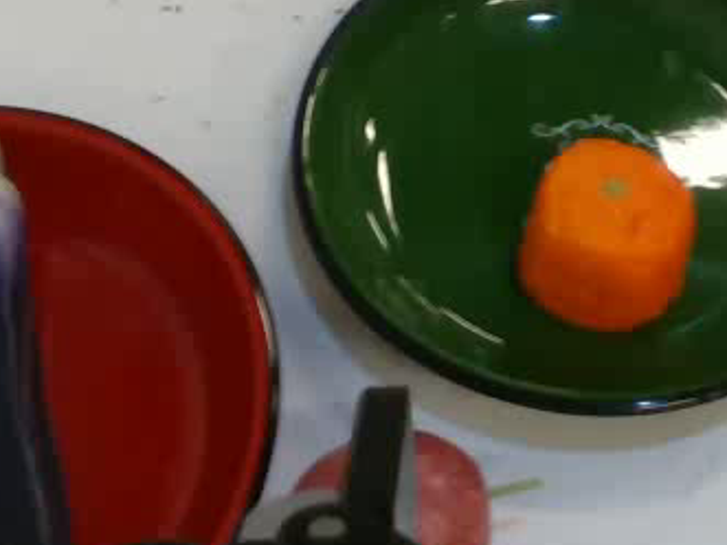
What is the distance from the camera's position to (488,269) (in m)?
0.50

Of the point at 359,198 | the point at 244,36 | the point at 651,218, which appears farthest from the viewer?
the point at 244,36

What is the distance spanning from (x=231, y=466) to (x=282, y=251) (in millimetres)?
99

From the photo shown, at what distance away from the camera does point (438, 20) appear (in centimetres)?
54.1

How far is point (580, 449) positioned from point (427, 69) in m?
0.17

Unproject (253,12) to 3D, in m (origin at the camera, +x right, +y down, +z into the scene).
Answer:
(-0.047, -0.112, 0.569)

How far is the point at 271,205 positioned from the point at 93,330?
0.269 ft

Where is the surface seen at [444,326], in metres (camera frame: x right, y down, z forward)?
(0.029, 0.019, 0.478)

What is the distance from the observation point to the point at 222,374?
1.534 ft

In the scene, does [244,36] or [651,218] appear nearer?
[651,218]

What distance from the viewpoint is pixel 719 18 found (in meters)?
0.53

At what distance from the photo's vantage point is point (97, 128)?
0.50 meters

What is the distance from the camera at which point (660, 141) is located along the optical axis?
0.52 meters

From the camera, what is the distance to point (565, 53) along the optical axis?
542 mm

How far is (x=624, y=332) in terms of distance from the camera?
0.48 m

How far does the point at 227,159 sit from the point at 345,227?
70mm

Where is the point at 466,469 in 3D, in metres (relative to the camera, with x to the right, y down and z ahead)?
(0.032, 0.061, 0.416)

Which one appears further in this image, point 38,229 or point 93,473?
point 38,229

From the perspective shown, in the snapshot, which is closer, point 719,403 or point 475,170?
point 719,403

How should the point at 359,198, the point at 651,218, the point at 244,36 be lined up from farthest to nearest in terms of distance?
1. the point at 244,36
2. the point at 359,198
3. the point at 651,218

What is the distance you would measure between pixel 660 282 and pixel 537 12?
15.2 cm

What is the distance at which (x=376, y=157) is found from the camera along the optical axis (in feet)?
1.70

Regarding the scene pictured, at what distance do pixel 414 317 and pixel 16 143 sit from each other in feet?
0.54
